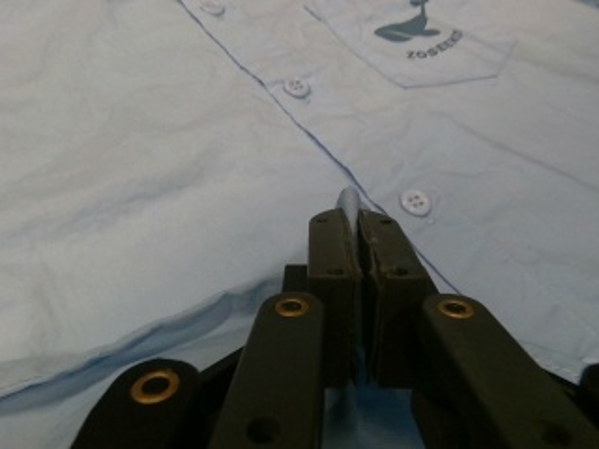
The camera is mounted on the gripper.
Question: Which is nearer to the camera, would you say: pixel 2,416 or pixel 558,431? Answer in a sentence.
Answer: The nearer one is pixel 558,431.

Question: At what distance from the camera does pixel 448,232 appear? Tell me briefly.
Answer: About 14.2 cm from the camera.

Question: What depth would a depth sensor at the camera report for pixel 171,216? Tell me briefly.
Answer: About 14.3 cm from the camera.

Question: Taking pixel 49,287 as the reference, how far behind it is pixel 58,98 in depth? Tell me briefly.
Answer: Roughly 4.8 cm.

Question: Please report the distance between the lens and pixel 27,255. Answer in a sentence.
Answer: I'd say 13.2 cm.

